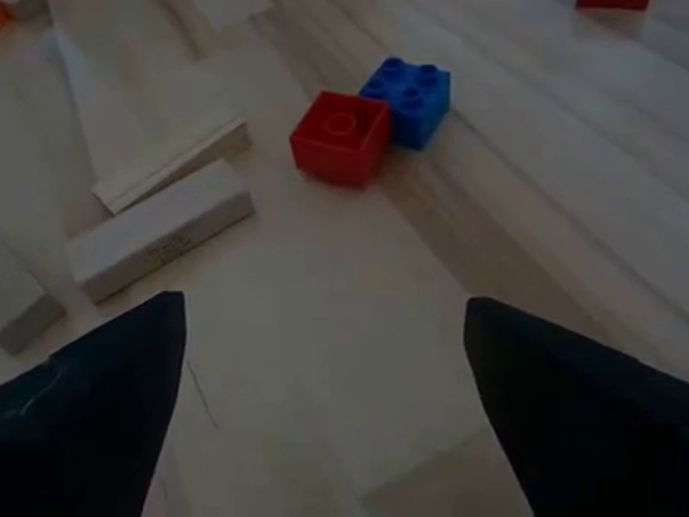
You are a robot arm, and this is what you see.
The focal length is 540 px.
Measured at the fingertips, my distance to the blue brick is 15cm.
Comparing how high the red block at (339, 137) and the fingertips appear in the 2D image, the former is higher.
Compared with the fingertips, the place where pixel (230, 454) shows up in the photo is lower.
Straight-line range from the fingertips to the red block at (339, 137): 12cm.
